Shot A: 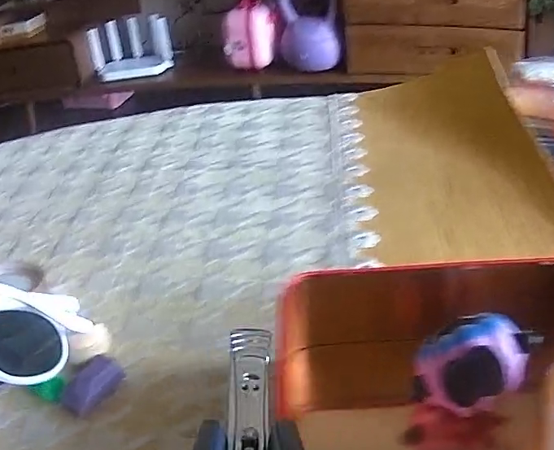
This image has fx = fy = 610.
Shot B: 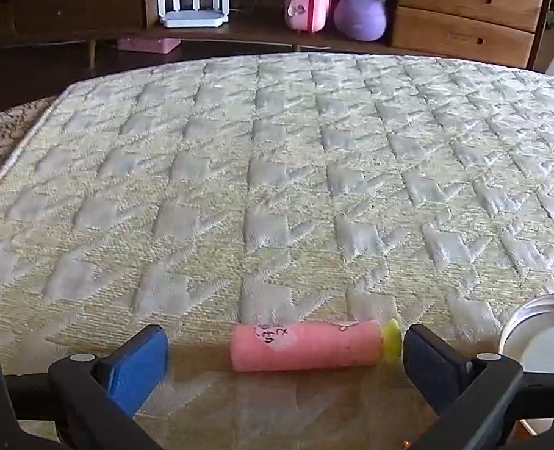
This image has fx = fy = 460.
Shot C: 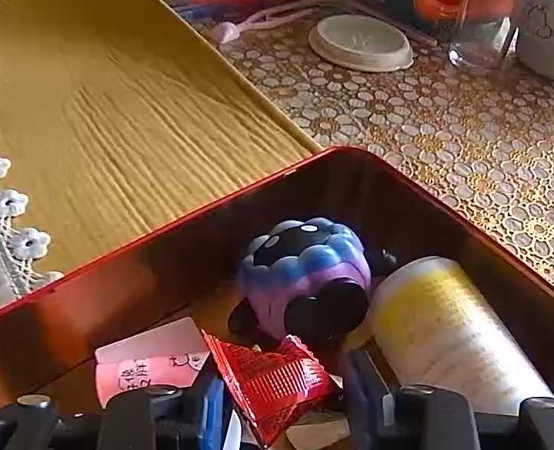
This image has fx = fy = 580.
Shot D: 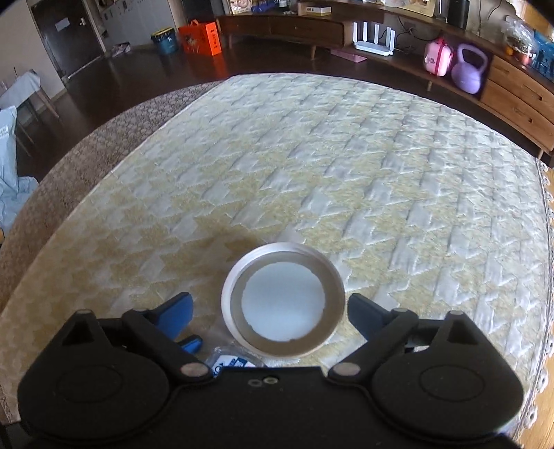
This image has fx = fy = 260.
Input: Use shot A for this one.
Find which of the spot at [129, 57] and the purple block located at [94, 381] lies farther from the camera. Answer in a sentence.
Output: The spot at [129, 57] is further away.
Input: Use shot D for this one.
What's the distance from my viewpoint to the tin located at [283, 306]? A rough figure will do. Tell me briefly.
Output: Roughly 0.15 m from the viewpoint.
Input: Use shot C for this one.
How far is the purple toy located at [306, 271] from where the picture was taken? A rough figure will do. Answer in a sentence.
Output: It's 0.20 m away.
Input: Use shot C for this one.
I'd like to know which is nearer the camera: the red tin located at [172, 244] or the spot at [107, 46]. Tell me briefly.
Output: The red tin located at [172, 244].
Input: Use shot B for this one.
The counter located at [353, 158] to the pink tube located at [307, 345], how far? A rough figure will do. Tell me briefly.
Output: 0.14 m or so.
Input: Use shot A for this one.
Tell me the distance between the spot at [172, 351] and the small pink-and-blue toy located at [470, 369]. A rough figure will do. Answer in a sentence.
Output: They're about 0.18 m apart.
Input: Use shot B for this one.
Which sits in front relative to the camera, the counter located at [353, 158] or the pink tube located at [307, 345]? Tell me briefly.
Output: The pink tube, it seems.
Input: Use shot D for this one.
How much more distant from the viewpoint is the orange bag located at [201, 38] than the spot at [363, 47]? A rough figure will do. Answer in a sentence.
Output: Depth difference is 0.49 m.
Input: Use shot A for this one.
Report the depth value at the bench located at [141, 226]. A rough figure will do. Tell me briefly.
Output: Depth: 0.48 m.
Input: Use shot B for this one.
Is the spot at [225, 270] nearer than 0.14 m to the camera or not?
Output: no
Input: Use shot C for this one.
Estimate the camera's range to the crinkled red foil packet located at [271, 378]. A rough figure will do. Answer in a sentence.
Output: The camera is 0.14 m from the crinkled red foil packet located at [271, 378].
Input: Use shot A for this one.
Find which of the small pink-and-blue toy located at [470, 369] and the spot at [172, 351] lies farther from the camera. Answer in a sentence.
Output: It's the spot at [172, 351].
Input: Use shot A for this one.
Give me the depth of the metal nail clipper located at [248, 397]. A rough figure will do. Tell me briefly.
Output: Approximately 0.14 m.
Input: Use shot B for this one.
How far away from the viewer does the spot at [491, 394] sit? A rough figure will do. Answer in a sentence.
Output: The depth is 0.08 m.
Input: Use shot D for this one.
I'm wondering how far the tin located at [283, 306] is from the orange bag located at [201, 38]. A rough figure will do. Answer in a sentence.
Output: My estimate is 2.35 m.
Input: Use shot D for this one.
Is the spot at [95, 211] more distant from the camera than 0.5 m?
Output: no
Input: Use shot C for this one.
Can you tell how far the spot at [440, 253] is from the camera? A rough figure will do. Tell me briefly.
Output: Estimated at 0.23 m.
